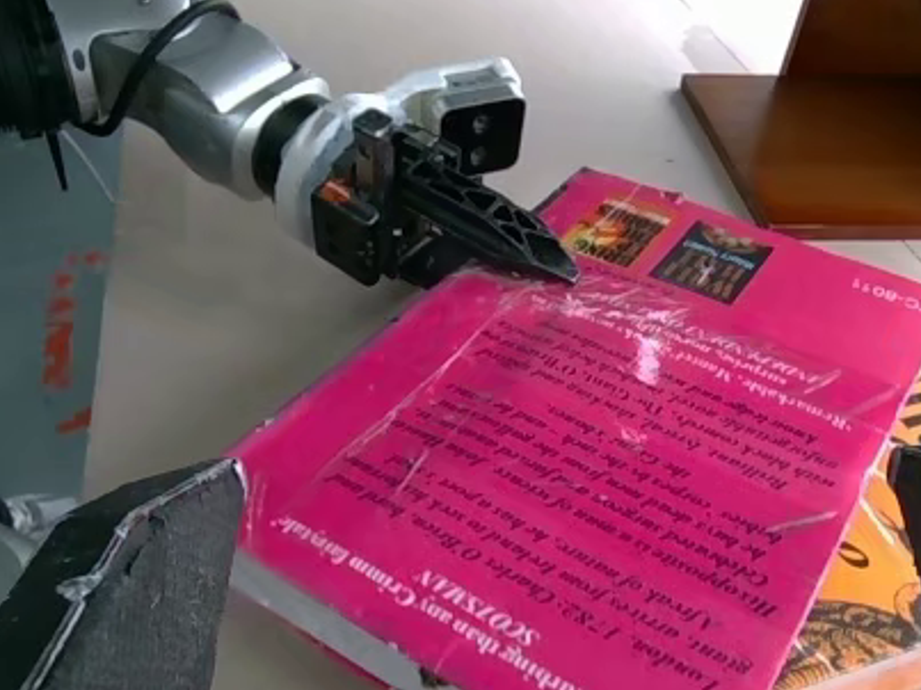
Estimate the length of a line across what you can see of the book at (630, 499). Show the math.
Real size ≈ 14.8 cm
Endpoints: (350, 359), (814, 591)
Apparent size = sqrt((814 - 350)^2 + (591 - 359)^2) = 519 px
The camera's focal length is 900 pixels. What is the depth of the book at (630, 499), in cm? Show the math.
Depth = focal length * real size / apparent size = 900 * 14.8 / 519 = 25.7 cm
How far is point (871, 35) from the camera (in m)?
0.528
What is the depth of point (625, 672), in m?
0.202
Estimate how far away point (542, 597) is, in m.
0.217
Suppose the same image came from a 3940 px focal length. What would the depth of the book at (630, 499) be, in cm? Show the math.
Depth = focal length * real size / apparent size = 3940 * 14.8 / 519 = 112.4 cm
